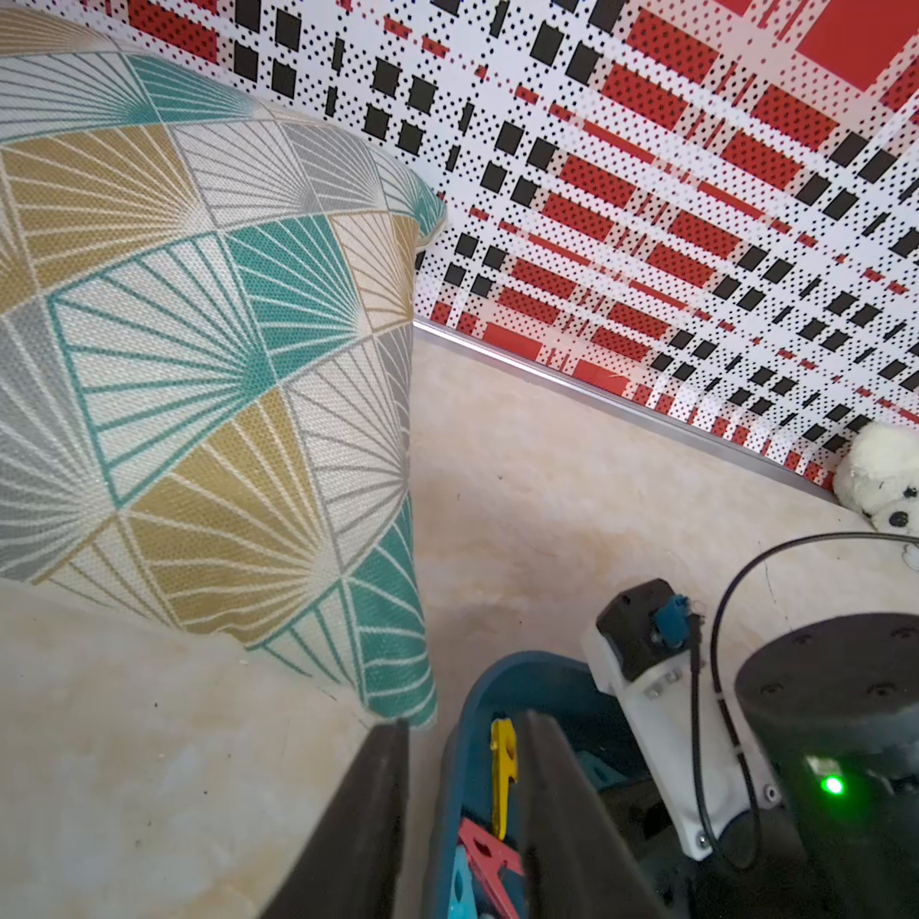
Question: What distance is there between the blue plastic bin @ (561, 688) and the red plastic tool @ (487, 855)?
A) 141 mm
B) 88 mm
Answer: B

